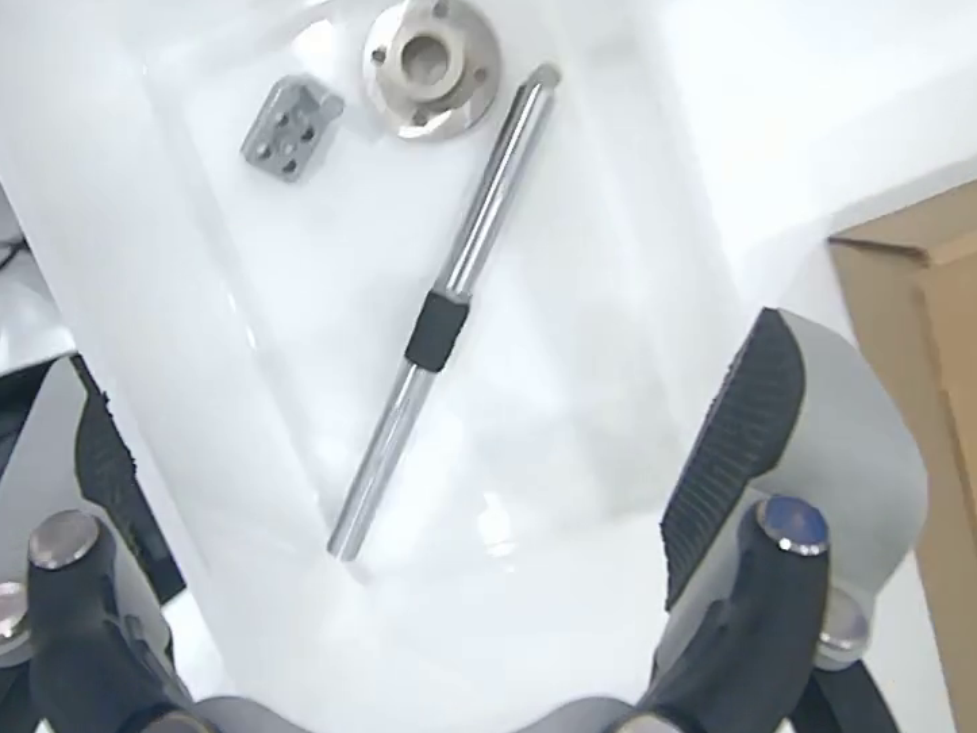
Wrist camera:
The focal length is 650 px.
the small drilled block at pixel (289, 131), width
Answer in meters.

0.029 m

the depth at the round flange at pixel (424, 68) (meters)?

0.267 m

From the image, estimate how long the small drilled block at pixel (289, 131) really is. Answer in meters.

0.045 m

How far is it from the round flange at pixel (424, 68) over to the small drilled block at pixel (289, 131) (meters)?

0.063 m

